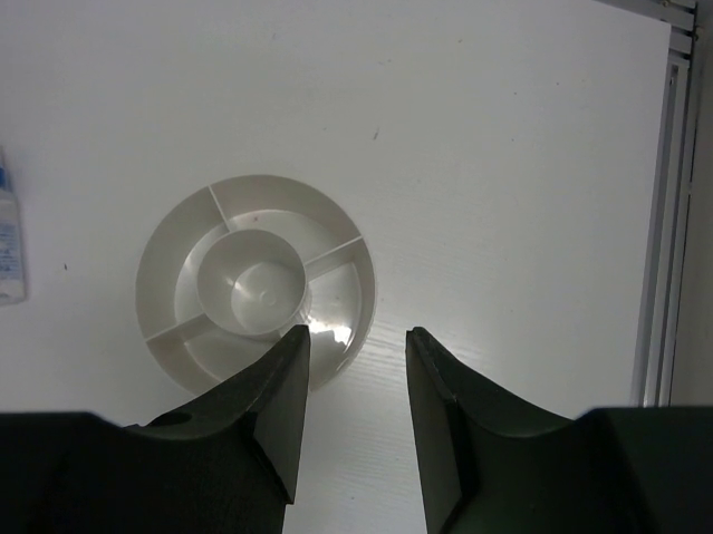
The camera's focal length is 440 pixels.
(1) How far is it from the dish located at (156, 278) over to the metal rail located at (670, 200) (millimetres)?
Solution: 466
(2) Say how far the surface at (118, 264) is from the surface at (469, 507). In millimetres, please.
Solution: 360
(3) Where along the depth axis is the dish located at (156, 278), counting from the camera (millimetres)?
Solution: 282
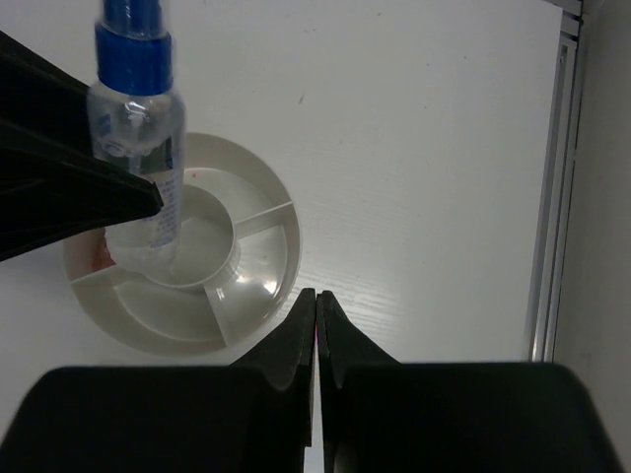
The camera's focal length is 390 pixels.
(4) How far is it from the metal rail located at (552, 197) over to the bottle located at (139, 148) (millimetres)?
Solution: 432
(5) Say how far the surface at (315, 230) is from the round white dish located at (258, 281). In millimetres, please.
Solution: 71
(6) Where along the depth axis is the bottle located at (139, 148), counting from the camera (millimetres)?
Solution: 133
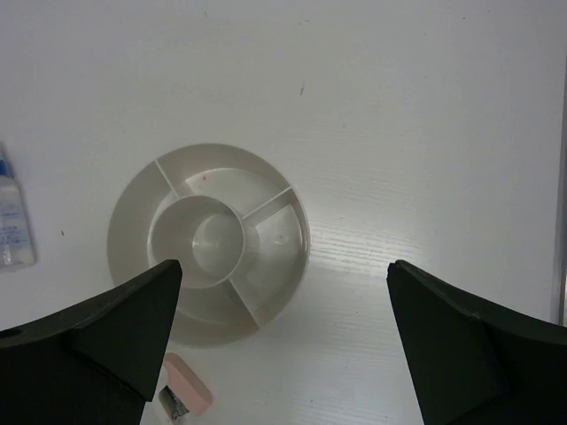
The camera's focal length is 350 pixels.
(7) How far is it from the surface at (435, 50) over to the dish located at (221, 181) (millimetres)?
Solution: 264
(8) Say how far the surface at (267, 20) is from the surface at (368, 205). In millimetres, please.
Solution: 224
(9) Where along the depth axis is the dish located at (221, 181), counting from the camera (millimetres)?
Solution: 312
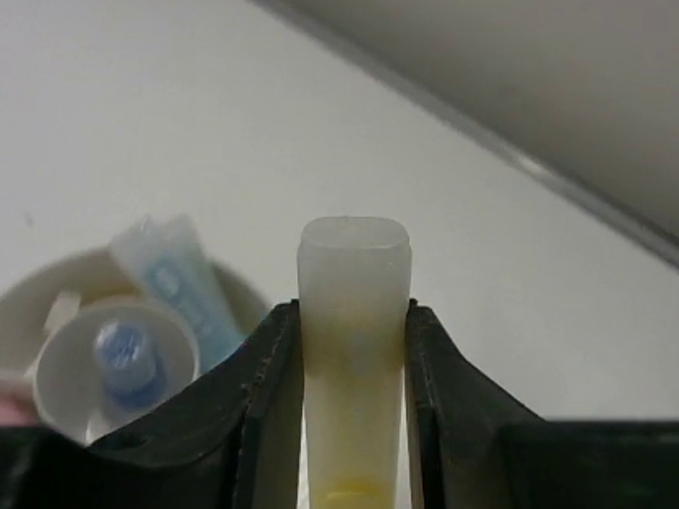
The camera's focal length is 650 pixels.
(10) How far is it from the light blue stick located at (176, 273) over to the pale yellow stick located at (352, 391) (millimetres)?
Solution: 162
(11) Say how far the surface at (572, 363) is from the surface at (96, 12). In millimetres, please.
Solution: 458
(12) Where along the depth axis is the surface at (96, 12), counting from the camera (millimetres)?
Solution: 531
